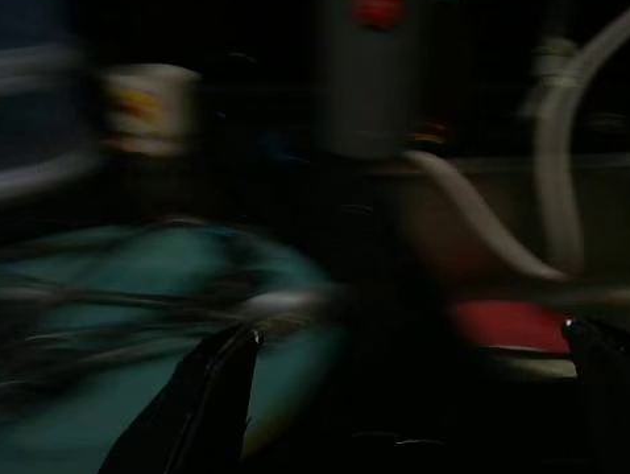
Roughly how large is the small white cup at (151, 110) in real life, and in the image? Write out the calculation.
Physical size ≈ 9.9 cm
Endpoints: (151, 64), (151, 155)
Size in the image = 155 - 64 = 91 px
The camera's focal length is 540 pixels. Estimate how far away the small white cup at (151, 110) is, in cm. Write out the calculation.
Distance from the camera = focal length × physical size / size in the image = 540 × 9.9 / 91 = 58.7 cm
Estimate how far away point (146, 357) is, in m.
0.267
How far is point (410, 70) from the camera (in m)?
0.549
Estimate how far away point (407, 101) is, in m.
0.566
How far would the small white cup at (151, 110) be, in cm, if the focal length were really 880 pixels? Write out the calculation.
Distance from the camera = focal length × physical size / size in the image = 880 × 9.9 / 91 = 95.7 cm
